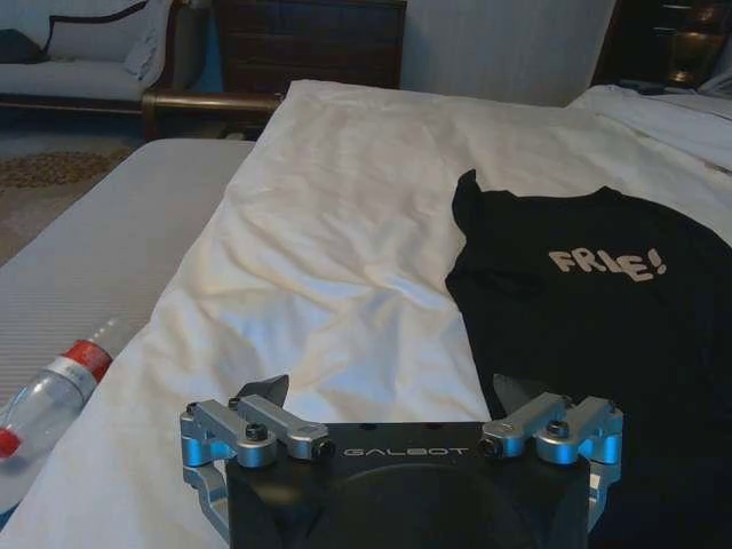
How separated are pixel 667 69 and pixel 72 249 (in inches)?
109.10

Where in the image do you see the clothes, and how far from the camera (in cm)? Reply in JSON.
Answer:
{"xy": [583, 309], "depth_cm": 54.8}

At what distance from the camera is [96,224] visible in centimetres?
103.8

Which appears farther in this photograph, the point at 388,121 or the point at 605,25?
the point at 605,25

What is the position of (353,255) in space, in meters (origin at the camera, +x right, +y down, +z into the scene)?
(-0.018, -0.034, 0.617)

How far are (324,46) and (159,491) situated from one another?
2.935m

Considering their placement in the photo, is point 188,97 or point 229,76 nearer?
point 188,97

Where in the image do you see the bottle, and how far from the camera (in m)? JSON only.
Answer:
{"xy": [52, 389], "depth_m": 0.547}

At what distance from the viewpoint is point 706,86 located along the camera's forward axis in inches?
79.94

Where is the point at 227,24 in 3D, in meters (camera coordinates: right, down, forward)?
(-0.838, -1.534, 2.679)

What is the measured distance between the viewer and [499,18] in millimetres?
3153

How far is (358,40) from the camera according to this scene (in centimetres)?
276.3

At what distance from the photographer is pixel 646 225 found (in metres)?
0.725

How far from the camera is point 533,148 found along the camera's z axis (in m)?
1.090

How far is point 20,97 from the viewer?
8.492ft

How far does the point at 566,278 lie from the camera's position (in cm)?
60.9

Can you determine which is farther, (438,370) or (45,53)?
(45,53)

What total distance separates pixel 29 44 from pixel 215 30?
1.212 meters

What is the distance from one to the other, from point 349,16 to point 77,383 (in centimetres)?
275.1
